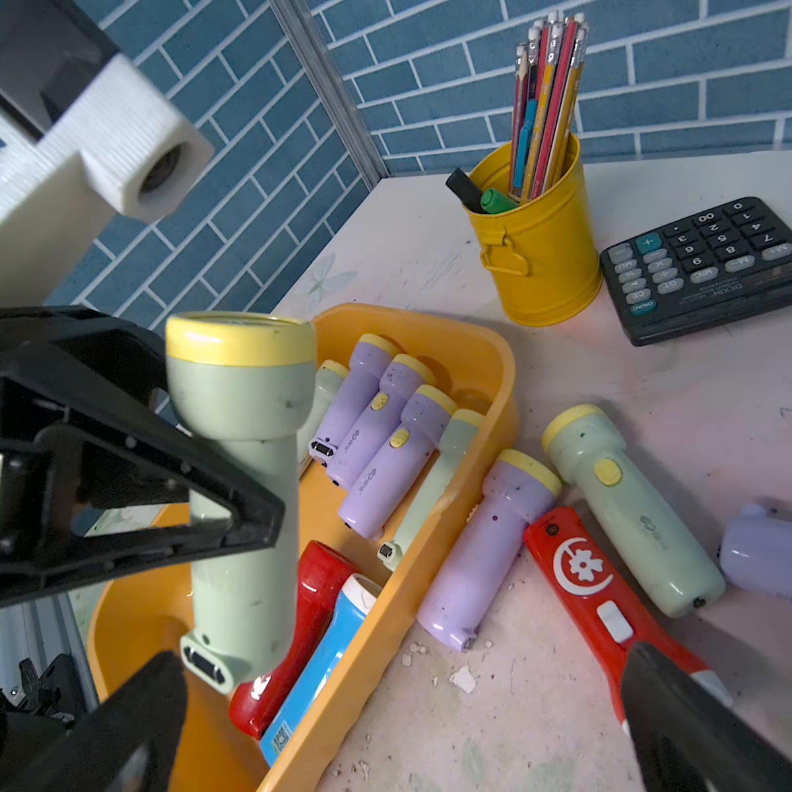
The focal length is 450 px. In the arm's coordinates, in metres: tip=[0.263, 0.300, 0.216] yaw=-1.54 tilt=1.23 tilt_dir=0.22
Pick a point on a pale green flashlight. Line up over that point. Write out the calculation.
Pale green flashlight: at (242, 404)
Going straight down, the gripper lands at: (574, 765)
Offset right in the image ≈ -0.033 m
Offset up in the image ≈ 0.059 m
Image right, in the arm's axes = (cos(yaw), sin(yaw)) = (cos(-1.54), sin(-1.54)) = (0.031, -1.000)
Image up, in the arm's axes = (-sin(yaw), cos(yaw)) = (1.000, 0.031)
Move = offset right · image right + offset up · image up = -0.033 · (0.031, -1.000) + 0.059 · (1.000, 0.031) = (0.058, 0.035) m
New position = tip + move = (0.263, 0.300) + (0.058, 0.035) = (0.321, 0.335) m
Length of the move = √(0.058² + 0.035²) = 0.068 m
Lined up before moving (within 0.02 m)? 0.068 ≥ 0.02, so no
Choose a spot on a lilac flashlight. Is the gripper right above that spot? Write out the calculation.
Lilac flashlight: at (488, 548)
Going straight down, the gripper lands at: (574, 765)
Offset right in the image ≈ -0.021 m
Offset up in the image ≈ 0.101 m
Image right, in the arm's axes = (cos(yaw), sin(yaw)) = (cos(-1.54), sin(-1.54)) = (0.031, -1.000)
Image up, in the arm's axes = (-sin(yaw), cos(yaw)) = (1.000, 0.031)
Move = offset right · image right + offset up · image up = -0.021 · (0.031, -1.000) + 0.101 · (1.000, 0.031) = (0.100, 0.024) m
New position = tip + move = (0.263, 0.300) + (0.100, 0.024) = (0.363, 0.324) m
Length of the move = √(0.100² + 0.024²) = 0.103 m
Lined up (within 0.02 m)? 0.103 ≥ 0.02, so no
